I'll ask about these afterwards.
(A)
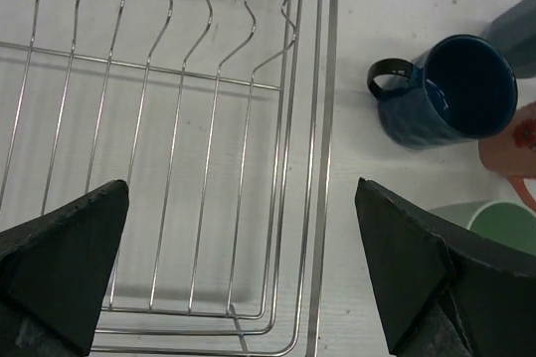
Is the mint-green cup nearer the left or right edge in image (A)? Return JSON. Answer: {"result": "right"}
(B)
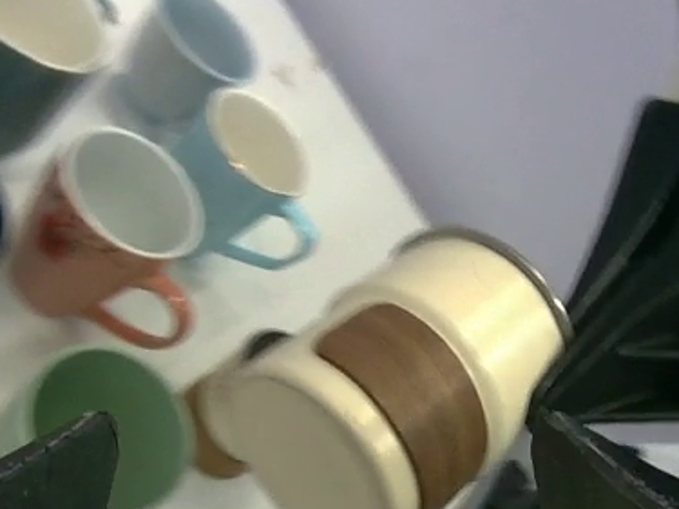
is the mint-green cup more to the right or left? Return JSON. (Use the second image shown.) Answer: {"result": "left"}
